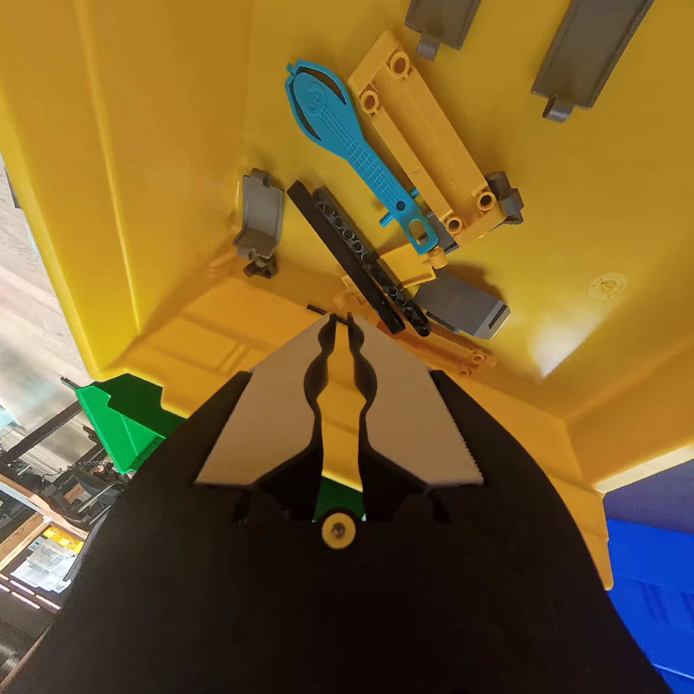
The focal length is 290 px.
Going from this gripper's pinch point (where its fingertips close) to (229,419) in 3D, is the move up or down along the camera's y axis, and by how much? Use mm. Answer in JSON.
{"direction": "down", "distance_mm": 34}

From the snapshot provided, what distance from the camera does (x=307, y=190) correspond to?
0.155 meters

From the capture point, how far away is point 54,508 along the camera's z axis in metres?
2.257

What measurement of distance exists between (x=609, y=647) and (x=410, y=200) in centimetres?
15.0

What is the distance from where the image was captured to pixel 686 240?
0.133m

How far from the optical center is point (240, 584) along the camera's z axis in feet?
0.149

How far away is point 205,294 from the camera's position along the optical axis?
0.611 feet

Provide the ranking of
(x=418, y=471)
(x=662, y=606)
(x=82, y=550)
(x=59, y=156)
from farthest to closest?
(x=82, y=550)
(x=662, y=606)
(x=59, y=156)
(x=418, y=471)

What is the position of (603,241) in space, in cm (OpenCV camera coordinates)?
(12.5, -5.1, 14.2)

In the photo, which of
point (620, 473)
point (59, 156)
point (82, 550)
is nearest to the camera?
point (59, 156)

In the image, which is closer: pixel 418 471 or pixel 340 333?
pixel 418 471

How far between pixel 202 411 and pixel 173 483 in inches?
0.84

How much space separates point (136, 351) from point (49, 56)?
11.1 cm

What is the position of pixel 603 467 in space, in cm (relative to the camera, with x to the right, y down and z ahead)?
(15.5, 7.3, 17.6)

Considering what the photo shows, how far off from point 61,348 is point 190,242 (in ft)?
9.482

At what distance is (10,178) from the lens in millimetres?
83

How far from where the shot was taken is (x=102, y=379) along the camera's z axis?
13.8 cm

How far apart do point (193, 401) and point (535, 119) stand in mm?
196

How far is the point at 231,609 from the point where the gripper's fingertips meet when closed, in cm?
12.3

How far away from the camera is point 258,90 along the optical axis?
0.138 metres

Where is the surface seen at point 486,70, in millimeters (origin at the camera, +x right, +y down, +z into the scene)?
(56, -111, 117)

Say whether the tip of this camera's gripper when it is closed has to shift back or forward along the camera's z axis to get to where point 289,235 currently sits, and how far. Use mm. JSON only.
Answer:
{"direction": "forward", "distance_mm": 26}

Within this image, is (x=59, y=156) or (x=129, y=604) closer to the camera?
(x=129, y=604)

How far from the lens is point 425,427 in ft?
0.253

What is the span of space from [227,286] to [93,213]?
9.5 centimetres

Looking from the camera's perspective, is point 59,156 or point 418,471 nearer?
point 418,471

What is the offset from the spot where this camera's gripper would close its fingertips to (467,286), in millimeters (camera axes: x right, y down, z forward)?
(66, -19, 7)
